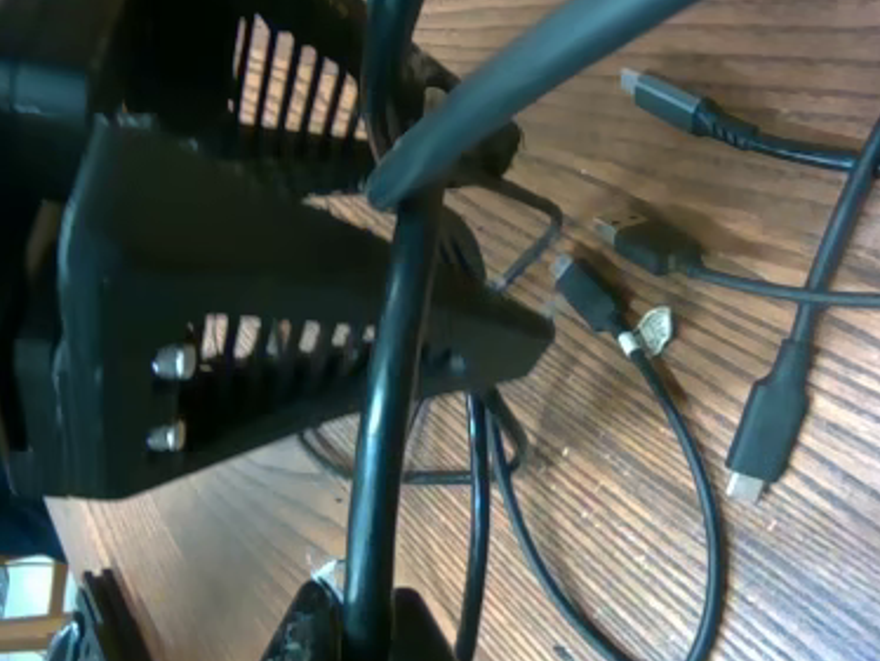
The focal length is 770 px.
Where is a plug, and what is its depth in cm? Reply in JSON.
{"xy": [765, 441], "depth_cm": 18.5}
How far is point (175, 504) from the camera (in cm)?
46.1
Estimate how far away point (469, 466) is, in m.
0.272
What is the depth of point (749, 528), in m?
0.192
